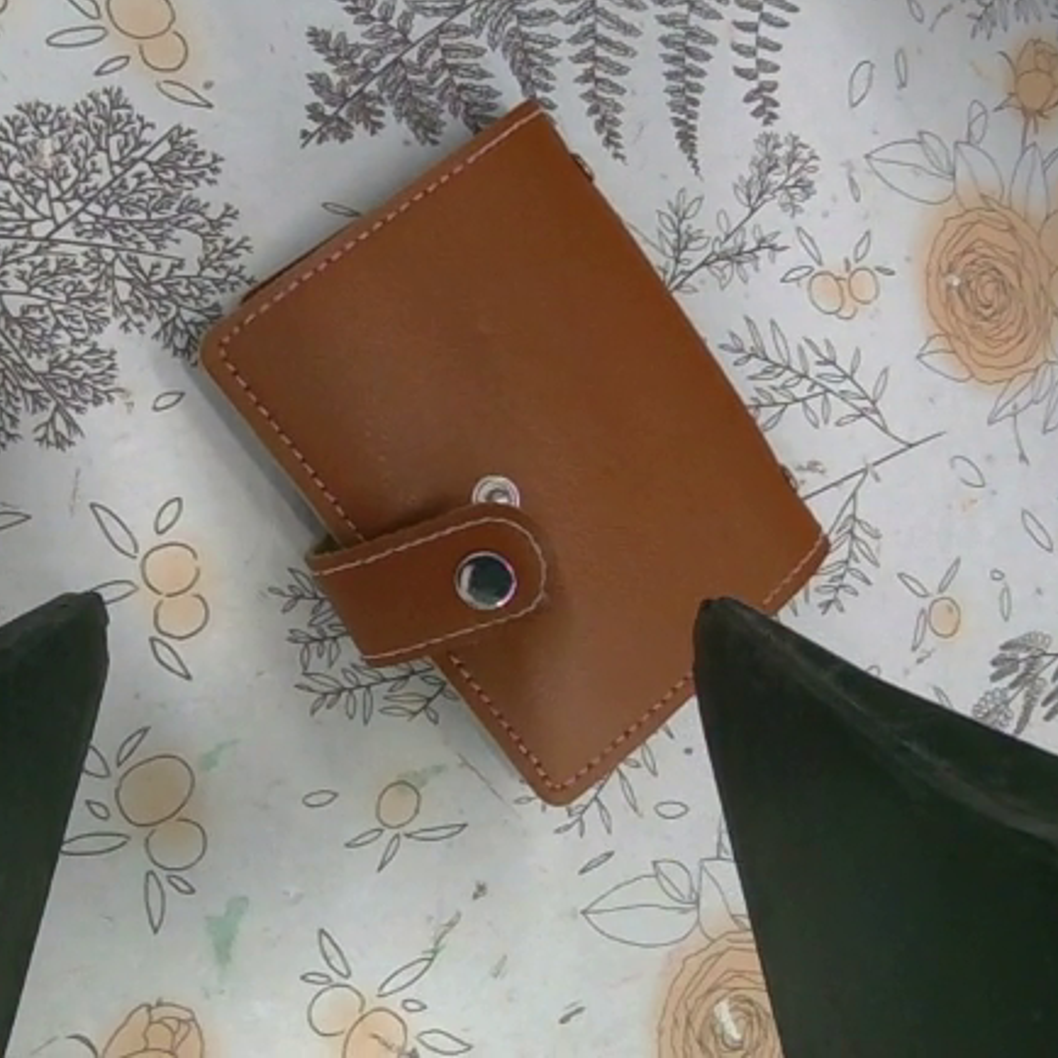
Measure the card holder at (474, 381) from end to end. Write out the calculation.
True size ~ 10.3 cm
Edges: (346, 229), (677, 706)
Size in the image = sqrt((677 - 346)**2 + (706 - 229)**2) = 581 px
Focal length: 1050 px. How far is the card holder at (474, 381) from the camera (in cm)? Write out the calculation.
Distance = focal length * true size / size in the image = 1050 * 10.3 / 581 = 18.6 cm
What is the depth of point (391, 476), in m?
0.177
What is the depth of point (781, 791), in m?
0.115
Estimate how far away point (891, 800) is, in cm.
8.9
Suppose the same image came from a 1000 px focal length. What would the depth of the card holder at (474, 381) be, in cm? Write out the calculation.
Distance = focal length * true size / size in the image = 1000 * 10.3 / 581 = 17.7 cm
